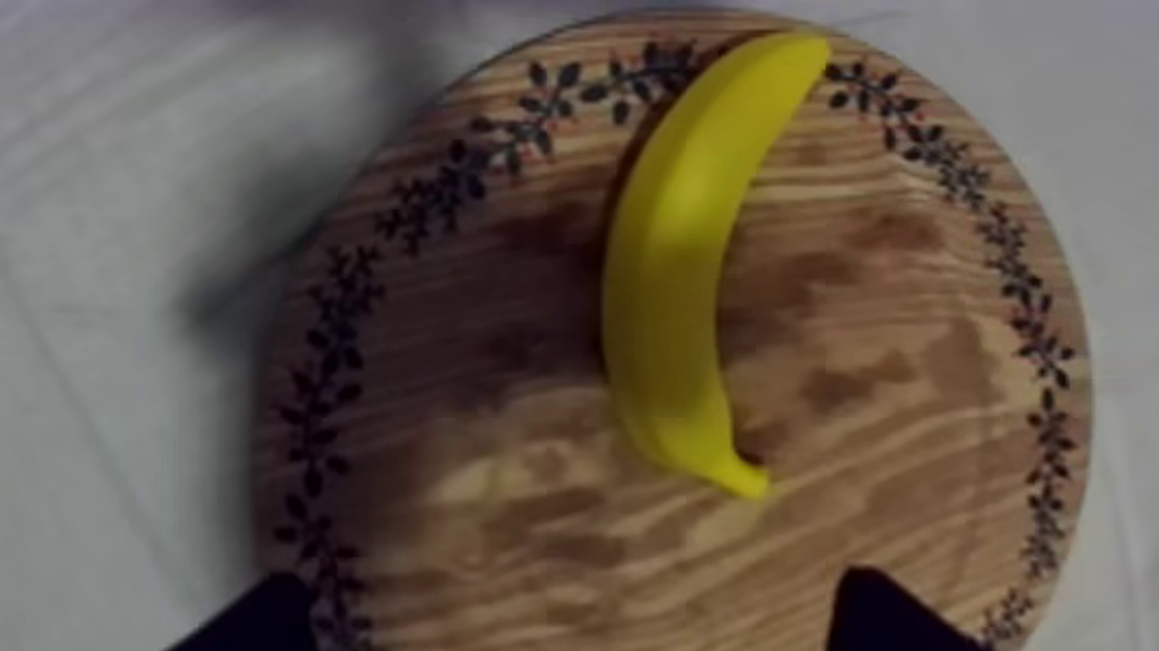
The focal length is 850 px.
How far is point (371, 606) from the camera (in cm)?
26.3
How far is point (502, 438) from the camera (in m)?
0.27
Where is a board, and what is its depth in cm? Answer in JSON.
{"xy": [569, 569], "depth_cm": 27.8}
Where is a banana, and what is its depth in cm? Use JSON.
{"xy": [689, 262], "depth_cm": 22.9}
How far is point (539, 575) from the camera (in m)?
0.28
